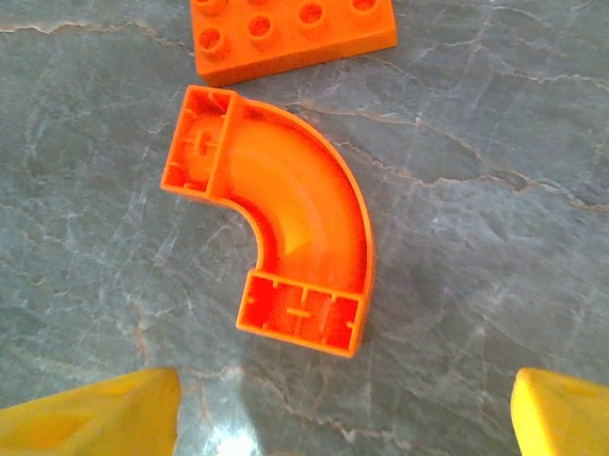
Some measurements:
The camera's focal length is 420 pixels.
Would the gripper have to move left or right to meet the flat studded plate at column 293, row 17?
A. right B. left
B.
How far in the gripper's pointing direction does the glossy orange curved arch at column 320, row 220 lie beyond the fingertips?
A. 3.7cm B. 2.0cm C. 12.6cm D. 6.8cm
A.
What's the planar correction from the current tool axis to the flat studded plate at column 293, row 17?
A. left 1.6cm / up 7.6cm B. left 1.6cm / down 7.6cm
A.
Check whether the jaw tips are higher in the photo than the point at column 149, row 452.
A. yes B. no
A.
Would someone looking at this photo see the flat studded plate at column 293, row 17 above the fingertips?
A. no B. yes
B.
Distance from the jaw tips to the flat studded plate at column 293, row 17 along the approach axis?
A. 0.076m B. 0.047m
A.
